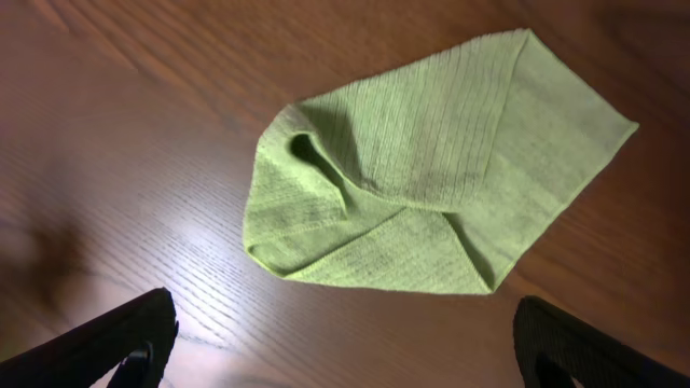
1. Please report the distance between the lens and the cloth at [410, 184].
31.0 cm
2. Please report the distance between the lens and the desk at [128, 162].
31.8 cm
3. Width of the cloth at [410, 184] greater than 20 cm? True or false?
true
